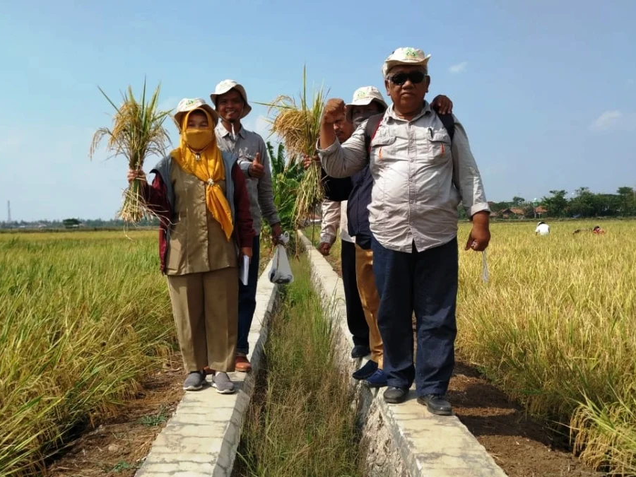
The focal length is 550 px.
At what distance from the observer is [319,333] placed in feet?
14.9

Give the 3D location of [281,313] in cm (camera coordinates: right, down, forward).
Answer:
(-44, 91, 667)

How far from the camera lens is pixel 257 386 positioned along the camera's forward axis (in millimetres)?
3833

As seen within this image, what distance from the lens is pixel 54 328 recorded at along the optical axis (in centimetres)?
349

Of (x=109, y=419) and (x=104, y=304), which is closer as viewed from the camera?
(x=109, y=419)

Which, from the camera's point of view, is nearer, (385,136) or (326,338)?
(385,136)

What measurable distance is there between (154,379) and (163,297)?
1645 millimetres

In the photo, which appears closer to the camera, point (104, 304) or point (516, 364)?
point (516, 364)

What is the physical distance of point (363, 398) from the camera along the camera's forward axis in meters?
3.49

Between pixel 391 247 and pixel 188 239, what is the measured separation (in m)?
1.16

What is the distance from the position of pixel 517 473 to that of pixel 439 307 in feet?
2.71

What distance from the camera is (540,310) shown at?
3.54 m

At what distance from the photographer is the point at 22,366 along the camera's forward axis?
2.57 m

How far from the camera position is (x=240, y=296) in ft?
12.0

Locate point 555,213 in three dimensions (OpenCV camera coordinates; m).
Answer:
(33.50, -3.51, 78.85)

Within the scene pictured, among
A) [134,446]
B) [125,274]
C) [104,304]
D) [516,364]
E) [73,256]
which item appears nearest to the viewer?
[134,446]

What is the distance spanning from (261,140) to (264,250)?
38.0 ft

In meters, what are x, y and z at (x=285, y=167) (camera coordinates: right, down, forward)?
(-0.25, -0.55, 4.27)

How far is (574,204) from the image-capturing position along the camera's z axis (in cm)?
7930

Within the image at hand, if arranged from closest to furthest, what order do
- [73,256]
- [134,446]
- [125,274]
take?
[134,446]
[125,274]
[73,256]

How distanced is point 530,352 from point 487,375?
1.86 ft

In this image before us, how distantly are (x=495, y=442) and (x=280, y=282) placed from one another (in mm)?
1861

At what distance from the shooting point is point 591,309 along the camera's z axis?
353cm
